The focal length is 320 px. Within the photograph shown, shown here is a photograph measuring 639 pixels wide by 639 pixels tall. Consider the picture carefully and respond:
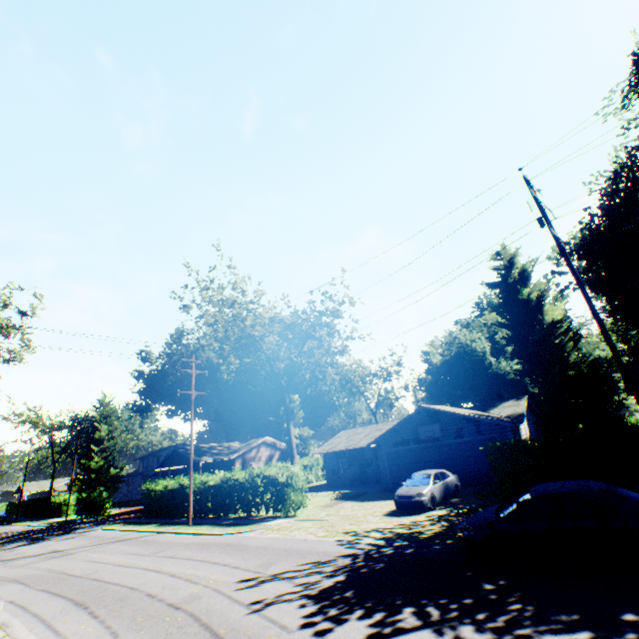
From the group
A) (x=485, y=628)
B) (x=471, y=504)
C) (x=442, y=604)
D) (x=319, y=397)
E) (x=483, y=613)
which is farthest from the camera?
(x=319, y=397)

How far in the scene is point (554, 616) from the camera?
5859 millimetres

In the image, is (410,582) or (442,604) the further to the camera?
(410,582)

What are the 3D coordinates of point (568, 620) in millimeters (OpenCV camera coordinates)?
(4431, 5355, 5684)

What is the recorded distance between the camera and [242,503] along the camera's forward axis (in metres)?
22.2

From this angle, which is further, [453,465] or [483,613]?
[453,465]

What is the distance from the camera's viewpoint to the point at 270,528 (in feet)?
55.8

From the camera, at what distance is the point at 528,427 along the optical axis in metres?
28.0

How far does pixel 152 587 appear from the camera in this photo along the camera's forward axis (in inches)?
416

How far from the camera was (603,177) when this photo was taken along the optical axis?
114 ft

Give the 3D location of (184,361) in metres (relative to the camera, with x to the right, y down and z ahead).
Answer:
(-29.88, 9.37, 70.56)

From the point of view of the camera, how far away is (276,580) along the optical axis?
378 inches

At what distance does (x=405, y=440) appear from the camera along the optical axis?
2558 cm

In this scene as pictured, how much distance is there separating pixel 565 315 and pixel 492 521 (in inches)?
1348

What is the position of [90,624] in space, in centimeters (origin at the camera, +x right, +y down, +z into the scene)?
(-602, 802, 840)

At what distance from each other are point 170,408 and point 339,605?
6991 cm

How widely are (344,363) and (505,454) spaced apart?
1584 inches

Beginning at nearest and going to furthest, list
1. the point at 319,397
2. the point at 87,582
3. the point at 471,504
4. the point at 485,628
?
the point at 485,628 → the point at 87,582 → the point at 471,504 → the point at 319,397

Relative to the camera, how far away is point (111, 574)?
12820 mm

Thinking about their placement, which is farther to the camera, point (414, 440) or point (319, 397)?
point (319, 397)

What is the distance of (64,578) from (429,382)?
2308 inches

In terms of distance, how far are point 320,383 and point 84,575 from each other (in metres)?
64.2

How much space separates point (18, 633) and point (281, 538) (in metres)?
8.89
